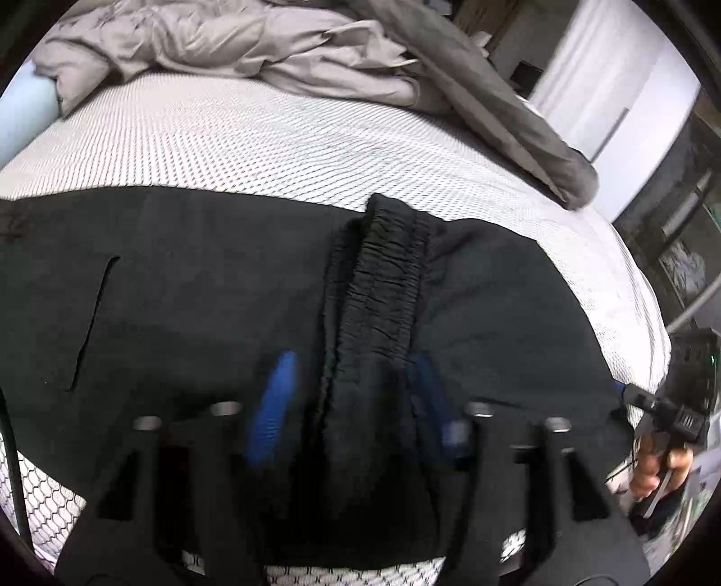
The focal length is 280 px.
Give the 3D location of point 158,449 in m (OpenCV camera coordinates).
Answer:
(-0.062, 0.048, 0.059)

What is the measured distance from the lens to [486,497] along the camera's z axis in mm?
47

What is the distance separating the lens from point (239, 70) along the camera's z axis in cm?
36.8

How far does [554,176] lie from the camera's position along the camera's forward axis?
509 mm

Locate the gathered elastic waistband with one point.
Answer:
(383, 280)

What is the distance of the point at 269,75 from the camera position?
38.4 cm

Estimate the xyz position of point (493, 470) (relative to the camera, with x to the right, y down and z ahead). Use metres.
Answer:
(0.036, 0.047, 0.056)

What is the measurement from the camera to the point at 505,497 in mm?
47

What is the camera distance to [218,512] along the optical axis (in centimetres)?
4.3

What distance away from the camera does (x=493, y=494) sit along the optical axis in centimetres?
4.8

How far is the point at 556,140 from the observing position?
1.478 feet

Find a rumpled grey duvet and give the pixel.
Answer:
(280, 50)

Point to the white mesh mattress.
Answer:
(271, 135)
